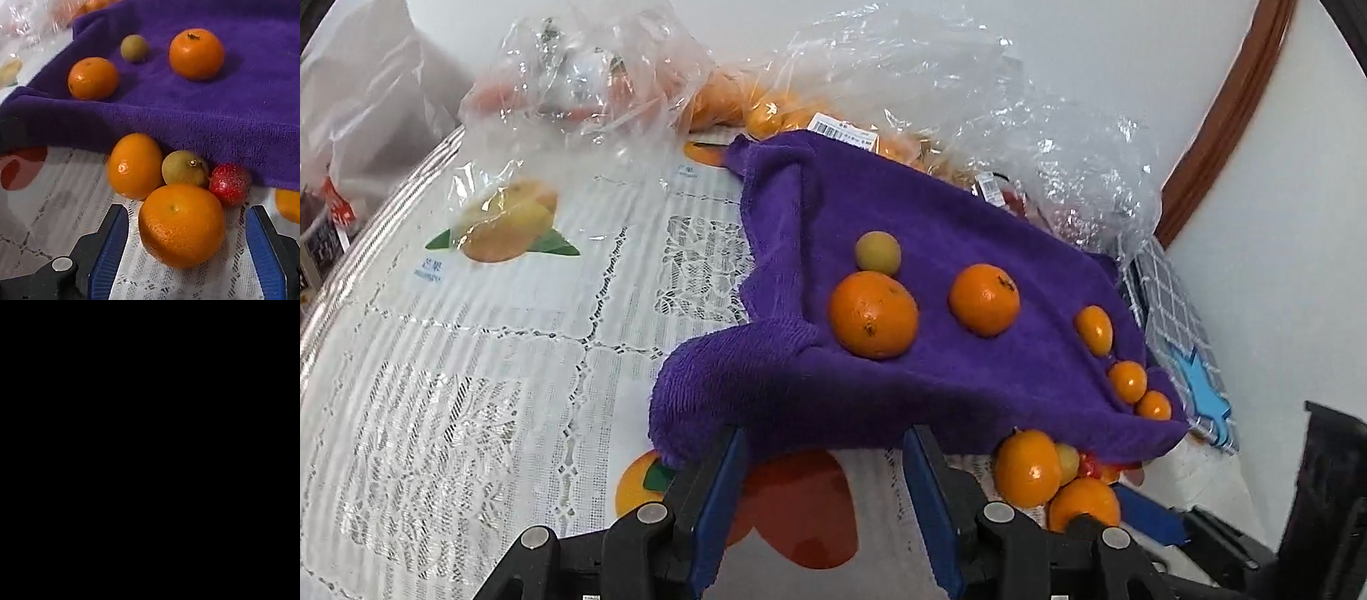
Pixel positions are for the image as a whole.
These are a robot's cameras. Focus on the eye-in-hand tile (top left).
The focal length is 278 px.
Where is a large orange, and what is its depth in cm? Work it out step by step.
Pixel: (182, 225)
Endpoints: (138, 227), (225, 225)
Size in the image = √((225 - 138)² + (227 - 225)²) = 87 px
Physical size ≈ 3.8 cm
Depth = focal length · physical size / size in the image = 278 · 3.8 / 87 = 12.1 cm
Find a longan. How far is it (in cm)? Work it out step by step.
Pixel: (185, 169)
Endpoints: (161, 166), (208, 171)
Size in the image = √((208 - 161)² + (171 - 166)²) = 47 px
Physical size ≈ 2.4 cm
Depth = focal length · physical size / size in the image = 278 · 2.4 / 47 = 14.2 cm
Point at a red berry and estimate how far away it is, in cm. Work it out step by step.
Pixel: (229, 184)
Endpoints: (210, 179), (247, 192)
Size in the image = √((247 - 210)² + (192 - 179)²) = 39 px
Physical size ≈ 2.0 cm
Depth = focal length · physical size / size in the image = 278 · 2.0 / 39 = 14.3 cm
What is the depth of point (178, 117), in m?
0.142
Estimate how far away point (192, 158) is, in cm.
14.2
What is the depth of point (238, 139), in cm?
13.5
